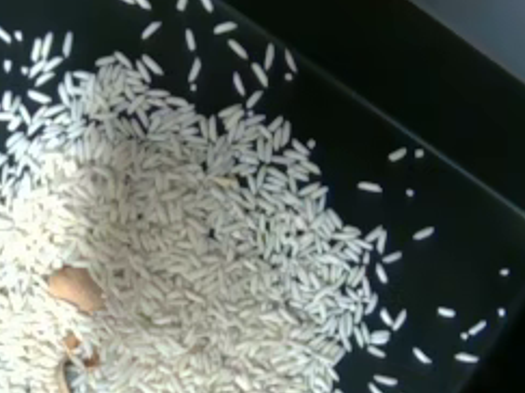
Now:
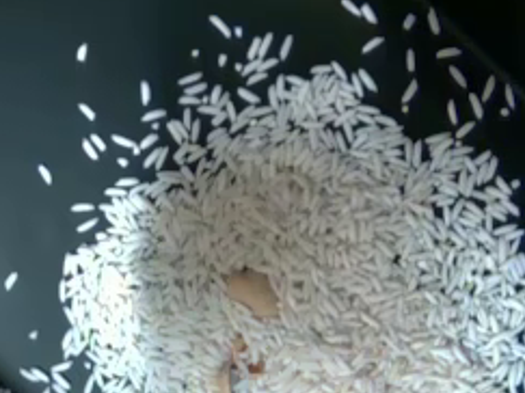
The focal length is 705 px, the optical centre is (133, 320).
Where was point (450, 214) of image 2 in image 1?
[255, 182]
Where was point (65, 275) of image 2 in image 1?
out of view
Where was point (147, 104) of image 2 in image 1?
out of view
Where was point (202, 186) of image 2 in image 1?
[8, 192]
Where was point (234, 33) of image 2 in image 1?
[14, 37]
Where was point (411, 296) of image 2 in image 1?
[231, 267]
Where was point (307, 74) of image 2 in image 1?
[93, 67]
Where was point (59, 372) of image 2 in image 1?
out of view
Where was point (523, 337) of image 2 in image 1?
[346, 289]
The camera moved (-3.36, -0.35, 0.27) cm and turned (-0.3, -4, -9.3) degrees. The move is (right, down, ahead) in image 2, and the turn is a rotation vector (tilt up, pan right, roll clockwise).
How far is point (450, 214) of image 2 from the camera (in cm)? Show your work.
Match in image 1: (255, 182)
Lens distortion: small
Without the rotation = (255, 182) rotated by (0.3, 4, 9.3) degrees = (328, 202)
Parallax in x = 328 - 450 = -122 px
Pixels from centre = 328 - 133 = 195 px
Depth = (focal length × move right - pixels from centre × move ahead) / parallax = (705 × (-3.36) - 195 × 0.27) / (-122) = (-2368.8 - 52.65) / (-122) = -2421.45 / (-122) = 19.8 cm
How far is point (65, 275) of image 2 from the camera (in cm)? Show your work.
Match in image 1: out of view, so can't triangulate
Depth ≈ 20.2 cm
